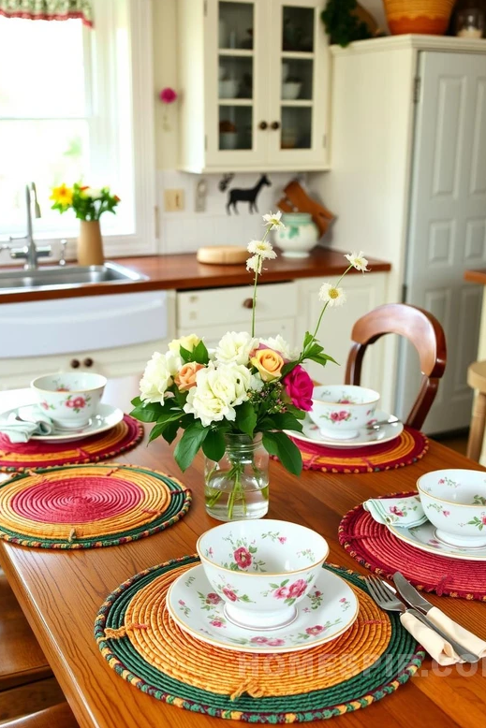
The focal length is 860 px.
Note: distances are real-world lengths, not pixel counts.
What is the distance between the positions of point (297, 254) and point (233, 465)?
2657mm

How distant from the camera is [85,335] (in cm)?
322

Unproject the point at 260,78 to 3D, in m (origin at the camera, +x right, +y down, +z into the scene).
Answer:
(0.08, -1.23, 3.74)

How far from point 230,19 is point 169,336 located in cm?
137

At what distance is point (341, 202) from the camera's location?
4.11 meters

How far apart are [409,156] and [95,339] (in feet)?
5.07

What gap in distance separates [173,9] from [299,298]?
1374mm

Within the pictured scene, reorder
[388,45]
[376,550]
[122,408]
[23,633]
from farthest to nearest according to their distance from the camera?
[388,45] > [122,408] > [23,633] > [376,550]

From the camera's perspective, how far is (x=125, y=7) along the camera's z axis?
3.68 metres

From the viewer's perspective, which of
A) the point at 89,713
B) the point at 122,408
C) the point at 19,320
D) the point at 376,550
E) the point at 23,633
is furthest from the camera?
the point at 19,320

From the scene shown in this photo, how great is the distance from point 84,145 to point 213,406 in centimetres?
294

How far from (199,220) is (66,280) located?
766mm

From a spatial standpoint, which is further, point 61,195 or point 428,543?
point 61,195

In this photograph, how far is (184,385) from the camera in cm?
132

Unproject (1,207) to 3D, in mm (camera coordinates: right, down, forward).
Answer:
(-1067, -693, 3819)

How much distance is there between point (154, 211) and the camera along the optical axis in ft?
13.0

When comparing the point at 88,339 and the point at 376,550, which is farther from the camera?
the point at 88,339

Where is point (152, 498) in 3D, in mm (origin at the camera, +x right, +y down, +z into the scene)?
(-159, 235, 1501)

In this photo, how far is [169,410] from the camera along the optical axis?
1.37 metres

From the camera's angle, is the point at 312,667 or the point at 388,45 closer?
the point at 312,667

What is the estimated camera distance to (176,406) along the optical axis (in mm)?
1372

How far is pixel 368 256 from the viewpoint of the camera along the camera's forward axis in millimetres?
3900

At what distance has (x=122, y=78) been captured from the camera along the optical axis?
3834mm
